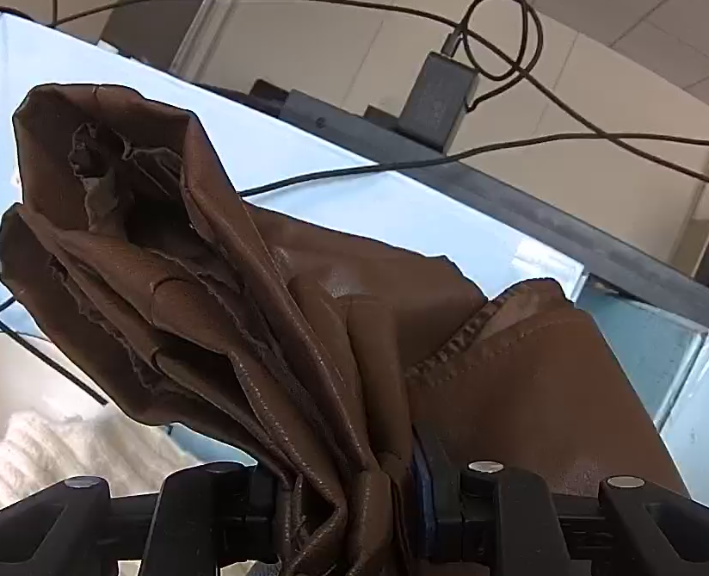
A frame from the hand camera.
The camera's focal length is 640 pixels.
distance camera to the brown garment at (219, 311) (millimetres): 104
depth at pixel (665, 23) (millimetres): 3068
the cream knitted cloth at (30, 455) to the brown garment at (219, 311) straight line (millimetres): 175
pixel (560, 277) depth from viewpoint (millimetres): 330
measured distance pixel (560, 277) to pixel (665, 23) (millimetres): 3504
